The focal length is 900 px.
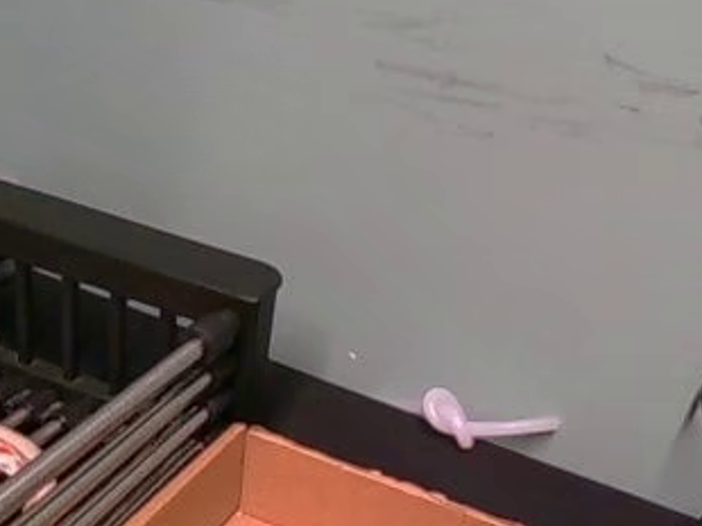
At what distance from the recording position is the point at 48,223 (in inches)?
14.53

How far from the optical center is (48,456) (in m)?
0.254

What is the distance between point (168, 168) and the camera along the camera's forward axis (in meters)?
0.466

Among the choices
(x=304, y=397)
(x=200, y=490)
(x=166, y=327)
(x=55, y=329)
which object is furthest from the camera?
(x=304, y=397)

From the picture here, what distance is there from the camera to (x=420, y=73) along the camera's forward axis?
38.8 cm

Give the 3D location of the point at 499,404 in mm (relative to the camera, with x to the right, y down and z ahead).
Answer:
(72, 68, 423)

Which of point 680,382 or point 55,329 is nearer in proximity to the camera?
point 680,382

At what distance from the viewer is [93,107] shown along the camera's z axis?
47.5 centimetres

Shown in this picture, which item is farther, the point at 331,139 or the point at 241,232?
the point at 241,232

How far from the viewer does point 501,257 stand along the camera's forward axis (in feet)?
1.304

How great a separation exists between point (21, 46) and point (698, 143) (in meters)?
0.341

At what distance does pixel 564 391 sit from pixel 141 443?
198mm

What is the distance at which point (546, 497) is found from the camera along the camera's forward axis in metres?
0.386

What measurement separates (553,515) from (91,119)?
30.3cm

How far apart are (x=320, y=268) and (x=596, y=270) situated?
0.451 ft

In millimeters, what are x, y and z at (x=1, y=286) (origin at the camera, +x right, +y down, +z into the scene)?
(-158, 12, 429)

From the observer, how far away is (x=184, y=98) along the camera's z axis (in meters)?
0.447

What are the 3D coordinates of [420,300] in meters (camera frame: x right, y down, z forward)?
(0.033, 0.018, 0.425)

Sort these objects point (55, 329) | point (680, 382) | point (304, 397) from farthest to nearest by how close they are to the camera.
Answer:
point (304, 397) → point (55, 329) → point (680, 382)

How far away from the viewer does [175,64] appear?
44.4 centimetres

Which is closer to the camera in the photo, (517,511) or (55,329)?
(517,511)

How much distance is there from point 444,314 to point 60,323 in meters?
0.171

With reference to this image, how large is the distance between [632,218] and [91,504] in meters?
0.233
